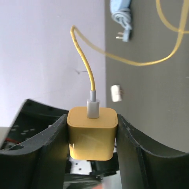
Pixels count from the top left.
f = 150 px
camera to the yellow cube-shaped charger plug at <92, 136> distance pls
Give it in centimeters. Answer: About 12.3 centimeters
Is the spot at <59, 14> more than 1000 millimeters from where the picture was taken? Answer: No
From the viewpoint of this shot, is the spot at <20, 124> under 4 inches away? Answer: No
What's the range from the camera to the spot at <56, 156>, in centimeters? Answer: About 8.9 centimeters
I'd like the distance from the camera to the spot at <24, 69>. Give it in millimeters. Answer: About 696 millimeters
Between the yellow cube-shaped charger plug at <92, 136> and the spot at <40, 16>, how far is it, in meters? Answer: About 0.705 meters
